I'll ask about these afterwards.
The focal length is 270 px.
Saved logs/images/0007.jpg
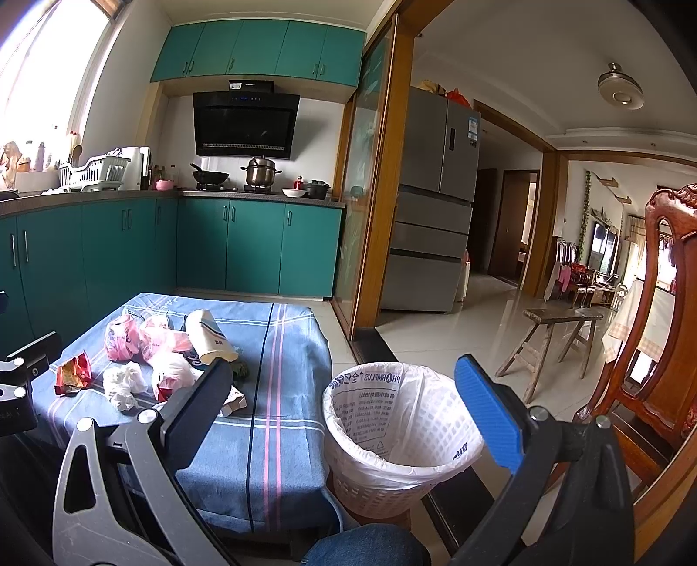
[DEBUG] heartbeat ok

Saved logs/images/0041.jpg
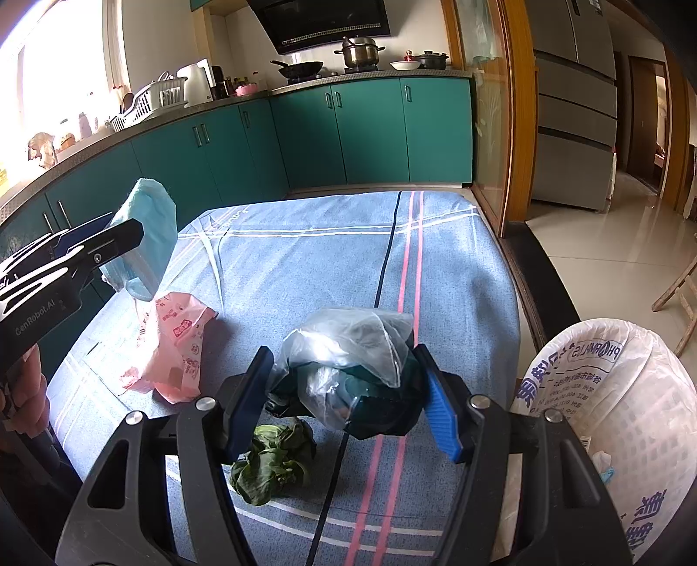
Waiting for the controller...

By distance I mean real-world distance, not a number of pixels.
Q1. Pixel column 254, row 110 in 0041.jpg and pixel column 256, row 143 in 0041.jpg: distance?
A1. 21.4 centimeters or so.

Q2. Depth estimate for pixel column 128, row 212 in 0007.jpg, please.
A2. It's about 100.5 centimeters away.

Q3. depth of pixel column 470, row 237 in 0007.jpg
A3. Pixel column 470, row 237 in 0007.jpg sits about 475.9 centimeters away.

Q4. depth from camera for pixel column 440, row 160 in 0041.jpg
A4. Its depth is about 151.3 centimeters.

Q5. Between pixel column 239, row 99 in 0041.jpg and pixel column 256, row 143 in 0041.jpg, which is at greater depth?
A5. Pixel column 256, row 143 in 0041.jpg sits farther back.

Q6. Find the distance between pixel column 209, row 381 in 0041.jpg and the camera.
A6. It's about 19.1 centimeters away.

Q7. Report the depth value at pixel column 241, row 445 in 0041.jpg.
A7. Roughly 6.8 centimeters from the viewpoint.

